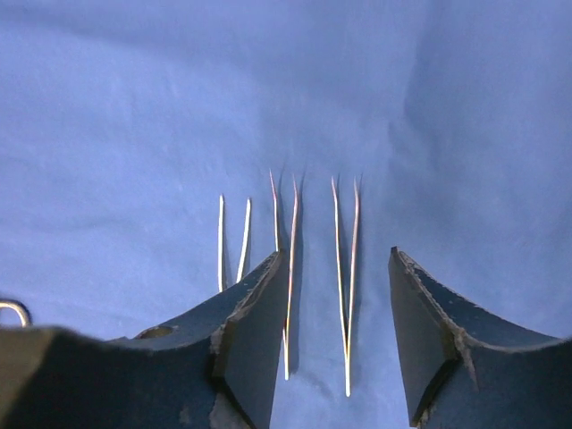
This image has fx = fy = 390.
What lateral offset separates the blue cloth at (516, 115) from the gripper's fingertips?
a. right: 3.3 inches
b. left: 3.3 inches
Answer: a.
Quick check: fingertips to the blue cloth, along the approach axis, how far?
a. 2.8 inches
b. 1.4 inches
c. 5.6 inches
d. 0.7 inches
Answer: a.
